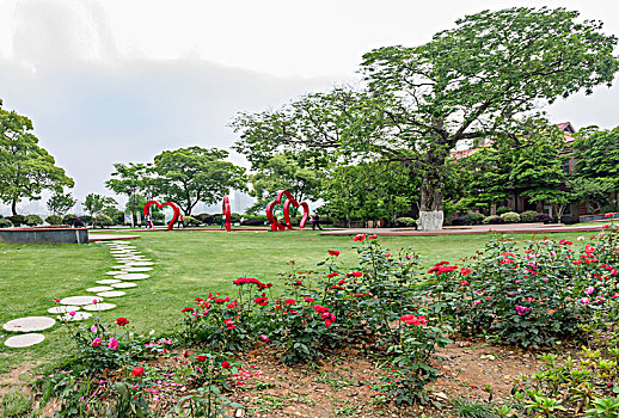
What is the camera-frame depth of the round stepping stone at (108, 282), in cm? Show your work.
Edge pixels: (96, 282), (121, 281)
Actual span parallel to the image plane: about 32.8 cm
Span in the image = sqrt((121 - 96)^2 + (282 - 281)^2) = 25 px
Focal length: about 330 px
Distance from the camera = focal length * actual span / span in the image = 330 * 32.8 / 25 = 433.0 cm
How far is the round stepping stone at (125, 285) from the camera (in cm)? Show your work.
Edge pixels: (111, 285), (137, 285)
Actual span parallel to the image plane: about 31.5 cm
Span in the image = 137 - 111 = 26 px
Distance from the camera = focal length * actual span / span in the image = 330 * 31.5 / 26 = 399.8 cm
